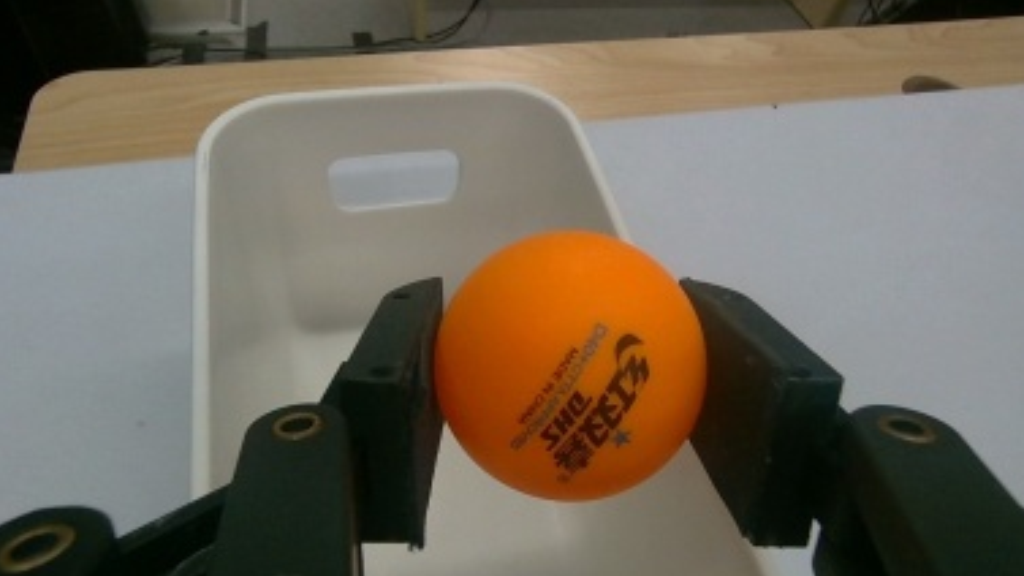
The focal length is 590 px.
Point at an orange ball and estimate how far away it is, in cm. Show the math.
Location: (569, 340)
Opposite edges: (435, 365), (704, 365)
Span in the image = 704 − 435 = 269 px
Actual span ≈ 4.1 cm
Distance from the camera = focal length × actual span / span in the image = 590 × 4.1 / 269 = 9.0 cm
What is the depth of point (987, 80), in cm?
41.5
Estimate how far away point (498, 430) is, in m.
0.084
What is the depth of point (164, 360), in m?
0.219
